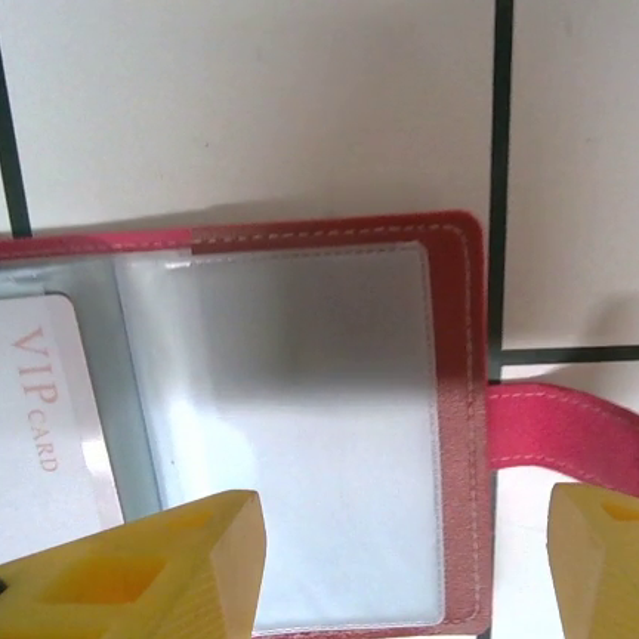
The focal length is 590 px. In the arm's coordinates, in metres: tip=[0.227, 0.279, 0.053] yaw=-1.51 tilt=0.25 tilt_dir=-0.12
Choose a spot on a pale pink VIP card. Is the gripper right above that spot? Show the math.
Pale pink VIP card: at (17, 479)
Where the gripper would land: (395, 416)
Gap right in the image ~ -0.083 m
Gap up in the image ~ -0.008 m
Image right, in the arm's axes = (cos(yaw), sin(yaw)) = (cos(-1.51), sin(-1.51)) = (0.061, -0.998)
Image up, in the arm's axes = (-sin(yaw), cos(yaw)) = (0.998, 0.061)
Move = gap right * image right + gap up * image up = -0.083 * (0.061, -0.998) + (-0.008) * (0.998, 0.061) = (-0.013, 0.082) m
Target = tip + move = (0.227, 0.279) + (-0.013, 0.082) = (0.214, 0.361) m
Distance to move = sqrt((-0.013)**2 + 0.082**2) = 0.083 m
Lined up (within 0.02 m)? 0.083 >= 0.02, so no
